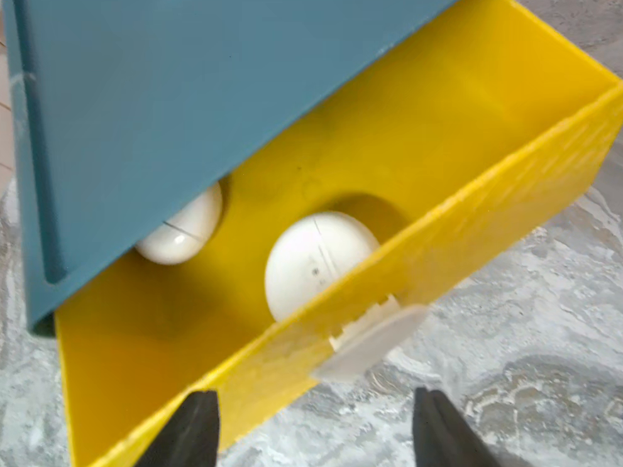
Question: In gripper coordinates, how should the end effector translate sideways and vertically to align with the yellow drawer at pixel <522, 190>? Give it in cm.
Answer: Right: 5.8 centimetres; up: 2.9 centimetres.

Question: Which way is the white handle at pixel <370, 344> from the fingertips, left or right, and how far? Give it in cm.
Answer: Right: 1.6 centimetres.

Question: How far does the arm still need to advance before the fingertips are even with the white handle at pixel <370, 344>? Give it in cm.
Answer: 3.8 centimetres.

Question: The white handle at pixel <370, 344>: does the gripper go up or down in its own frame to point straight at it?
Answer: Down.

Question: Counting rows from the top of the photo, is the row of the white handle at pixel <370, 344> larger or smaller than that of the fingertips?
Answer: Smaller.

